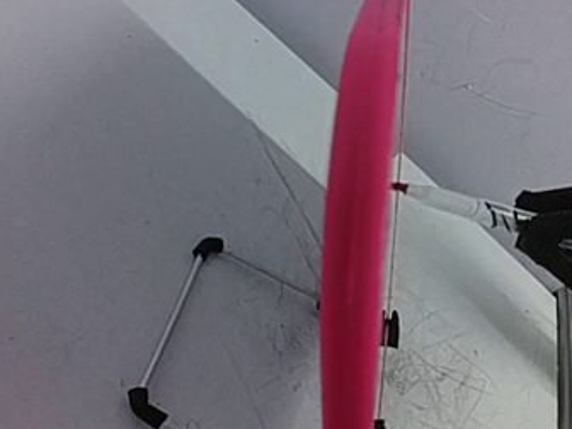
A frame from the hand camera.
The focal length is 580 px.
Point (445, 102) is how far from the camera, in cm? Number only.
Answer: 68.1
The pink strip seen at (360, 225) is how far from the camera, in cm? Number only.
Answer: 5.9
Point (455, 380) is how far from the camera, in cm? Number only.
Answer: 48.3
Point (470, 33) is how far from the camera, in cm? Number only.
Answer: 63.1
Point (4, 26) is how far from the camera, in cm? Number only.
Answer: 41.6
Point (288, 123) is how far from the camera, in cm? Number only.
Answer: 58.4
